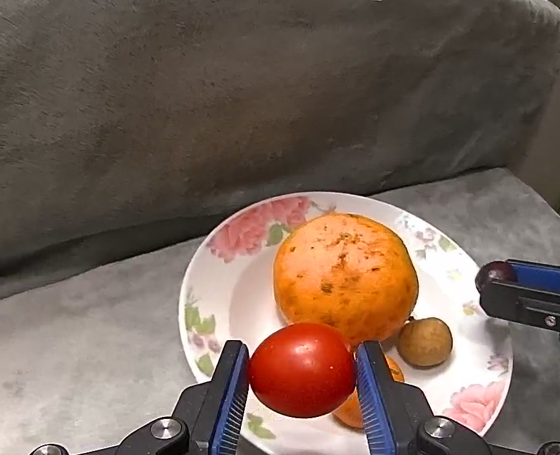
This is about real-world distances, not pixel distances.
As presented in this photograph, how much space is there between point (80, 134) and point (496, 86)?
325mm

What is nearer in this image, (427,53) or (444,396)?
(444,396)

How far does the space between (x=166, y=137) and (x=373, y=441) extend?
0.549 ft

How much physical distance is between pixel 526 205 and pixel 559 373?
19.2cm

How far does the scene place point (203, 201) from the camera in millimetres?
241

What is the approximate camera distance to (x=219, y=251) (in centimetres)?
21.9

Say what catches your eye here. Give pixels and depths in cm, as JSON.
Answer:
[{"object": "floral plate", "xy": [219, 298], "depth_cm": 20.4}, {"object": "red tomato", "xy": [302, 368], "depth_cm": 10.7}, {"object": "small brown fruit", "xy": [424, 342], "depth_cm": 19.3}]

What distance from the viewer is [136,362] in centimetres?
19.0

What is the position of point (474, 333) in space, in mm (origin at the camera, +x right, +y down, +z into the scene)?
(111, 60, 205)

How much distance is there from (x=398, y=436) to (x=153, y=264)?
0.194 metres

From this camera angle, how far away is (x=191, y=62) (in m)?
0.177

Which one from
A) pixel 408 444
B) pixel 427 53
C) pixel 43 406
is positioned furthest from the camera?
pixel 427 53

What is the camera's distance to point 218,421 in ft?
0.267

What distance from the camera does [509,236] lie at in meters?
0.308

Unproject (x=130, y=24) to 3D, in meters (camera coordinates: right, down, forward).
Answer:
(-0.064, -0.087, 0.149)

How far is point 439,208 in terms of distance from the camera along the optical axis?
0.320 metres

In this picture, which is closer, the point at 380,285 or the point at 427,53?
the point at 380,285

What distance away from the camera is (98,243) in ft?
0.749
